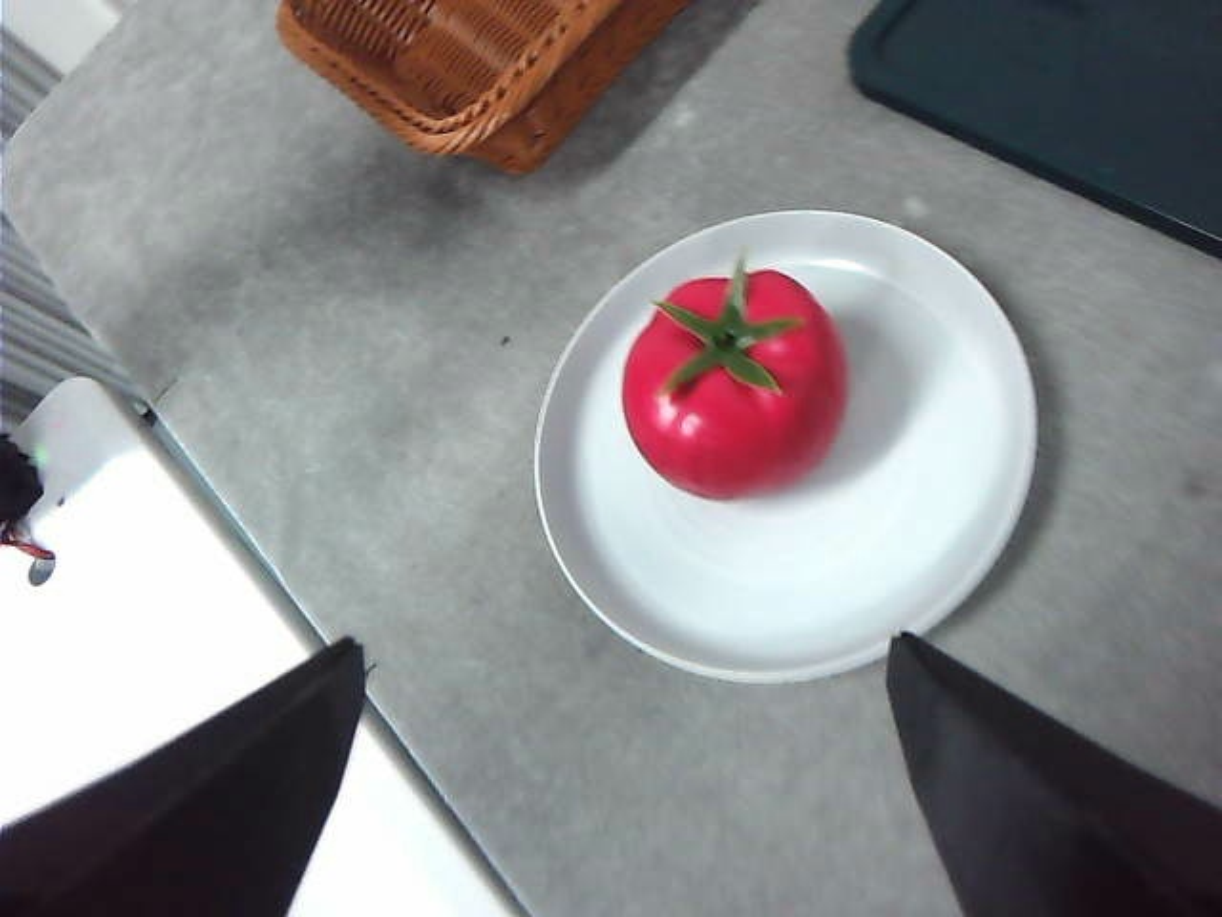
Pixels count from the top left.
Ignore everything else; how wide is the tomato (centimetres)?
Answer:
Around 7.6 centimetres across.
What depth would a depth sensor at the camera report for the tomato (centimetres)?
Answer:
The camera is 27.7 centimetres from the tomato.
